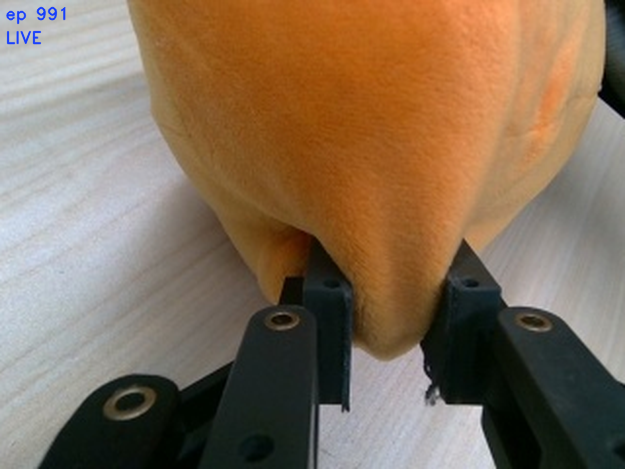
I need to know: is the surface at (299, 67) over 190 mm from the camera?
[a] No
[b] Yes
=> [a]
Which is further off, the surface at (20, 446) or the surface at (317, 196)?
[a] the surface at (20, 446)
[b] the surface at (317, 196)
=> [a]
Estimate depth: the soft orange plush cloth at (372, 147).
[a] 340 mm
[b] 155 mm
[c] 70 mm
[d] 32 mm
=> [c]
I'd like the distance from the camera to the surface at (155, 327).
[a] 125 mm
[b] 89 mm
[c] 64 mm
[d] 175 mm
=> [a]
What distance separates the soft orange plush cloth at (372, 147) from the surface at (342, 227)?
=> 16 mm.
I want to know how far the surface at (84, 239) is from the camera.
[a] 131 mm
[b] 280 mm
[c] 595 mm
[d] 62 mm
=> [a]
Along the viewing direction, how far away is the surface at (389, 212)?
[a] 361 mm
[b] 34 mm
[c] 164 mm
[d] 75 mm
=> [d]
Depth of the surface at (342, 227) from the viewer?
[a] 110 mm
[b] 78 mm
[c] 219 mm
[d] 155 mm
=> [b]
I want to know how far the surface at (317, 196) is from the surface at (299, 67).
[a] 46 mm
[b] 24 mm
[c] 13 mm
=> [b]
